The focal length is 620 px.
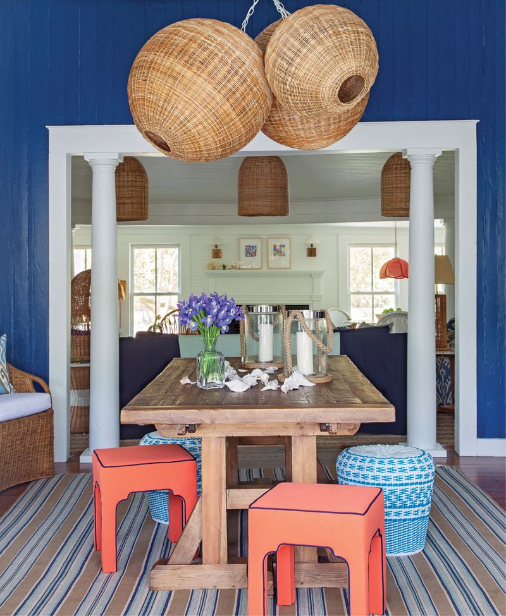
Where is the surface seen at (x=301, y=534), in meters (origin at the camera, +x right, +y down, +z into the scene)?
(0.16, 0.76, 2.09)

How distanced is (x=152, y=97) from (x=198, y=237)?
33.3 ft

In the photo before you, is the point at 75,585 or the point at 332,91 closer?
the point at 332,91

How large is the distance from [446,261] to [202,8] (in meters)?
3.76

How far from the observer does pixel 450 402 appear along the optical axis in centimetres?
614

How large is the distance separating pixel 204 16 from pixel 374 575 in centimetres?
393

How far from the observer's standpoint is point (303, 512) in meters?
2.09

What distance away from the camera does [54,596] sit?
8.08 ft

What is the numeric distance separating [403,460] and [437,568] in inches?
18.5

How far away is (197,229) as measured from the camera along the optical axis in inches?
455

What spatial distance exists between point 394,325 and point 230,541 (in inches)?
187

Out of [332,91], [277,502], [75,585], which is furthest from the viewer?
[75,585]

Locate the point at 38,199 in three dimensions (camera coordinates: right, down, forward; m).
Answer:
(-1.58, -0.80, 4.61)

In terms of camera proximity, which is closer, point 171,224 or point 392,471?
point 392,471

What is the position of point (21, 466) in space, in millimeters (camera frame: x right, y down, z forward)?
(-1462, 1004, 3953)

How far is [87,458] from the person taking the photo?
4496 mm

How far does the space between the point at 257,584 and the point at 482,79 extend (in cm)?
395

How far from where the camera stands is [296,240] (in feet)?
38.4

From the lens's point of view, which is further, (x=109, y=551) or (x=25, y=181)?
(x=25, y=181)

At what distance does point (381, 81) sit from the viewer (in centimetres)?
457

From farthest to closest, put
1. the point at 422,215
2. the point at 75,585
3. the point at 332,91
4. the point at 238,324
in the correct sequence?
the point at 238,324, the point at 422,215, the point at 75,585, the point at 332,91

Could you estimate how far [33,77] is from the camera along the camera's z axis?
4621mm

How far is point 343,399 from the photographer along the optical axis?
7.91 ft
